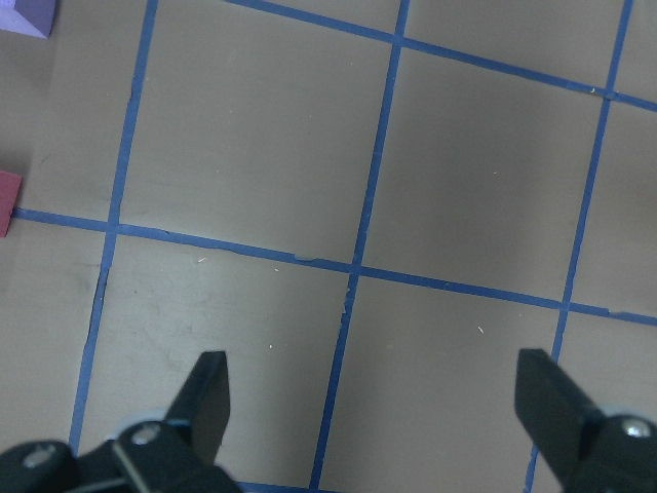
(1) Compared with the spot now at the image centre, does the purple block at pixel column 28, row 17 slip out of the picture later or earlier when the camera turns left?
Solution: Later.
(2) Which side of the image centre is crowded by the purple block at pixel column 28, row 17, left or right?
Solution: Left.
(3) Suppose a haze effect is added that grows stronger toward the bottom of the picture; which of the pinkish-red block at pixel column 10, row 182 or the purple block at pixel column 28, row 17 looks hazier?
Solution: The pinkish-red block.
